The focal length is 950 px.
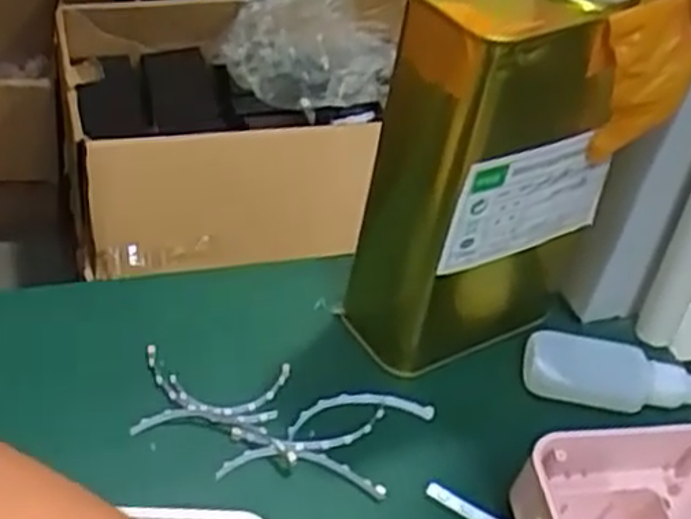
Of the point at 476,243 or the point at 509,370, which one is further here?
the point at 509,370

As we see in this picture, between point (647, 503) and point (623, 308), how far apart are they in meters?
0.156

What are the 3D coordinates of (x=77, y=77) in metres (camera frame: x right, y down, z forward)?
(-0.367, -0.249, 1.262)

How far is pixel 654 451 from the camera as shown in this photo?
0.443m

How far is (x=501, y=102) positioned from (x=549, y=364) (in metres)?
0.157

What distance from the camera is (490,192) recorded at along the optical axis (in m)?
0.433

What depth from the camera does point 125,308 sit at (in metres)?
0.514

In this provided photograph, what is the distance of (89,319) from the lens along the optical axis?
51.4cm

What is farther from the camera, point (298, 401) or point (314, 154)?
point (314, 154)

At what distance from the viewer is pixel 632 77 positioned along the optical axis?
1.382 ft

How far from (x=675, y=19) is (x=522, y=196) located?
9.7 cm

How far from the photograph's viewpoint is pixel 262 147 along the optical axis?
126.2 centimetres

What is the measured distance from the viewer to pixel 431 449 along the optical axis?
478mm

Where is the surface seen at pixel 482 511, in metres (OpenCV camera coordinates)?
(0.061, 0.114, 0.450)

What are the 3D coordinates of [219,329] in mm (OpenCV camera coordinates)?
(-69, 38, 521)

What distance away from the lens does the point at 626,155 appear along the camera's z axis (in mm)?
477

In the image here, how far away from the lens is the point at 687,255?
509 millimetres

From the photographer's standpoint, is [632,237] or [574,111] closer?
[574,111]

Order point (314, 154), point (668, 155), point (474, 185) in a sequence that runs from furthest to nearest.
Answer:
point (314, 154), point (668, 155), point (474, 185)

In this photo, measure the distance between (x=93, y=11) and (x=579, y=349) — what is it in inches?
44.39

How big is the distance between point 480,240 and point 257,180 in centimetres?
86.6

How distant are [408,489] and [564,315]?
153 millimetres

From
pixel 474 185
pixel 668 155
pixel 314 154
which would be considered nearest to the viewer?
pixel 474 185
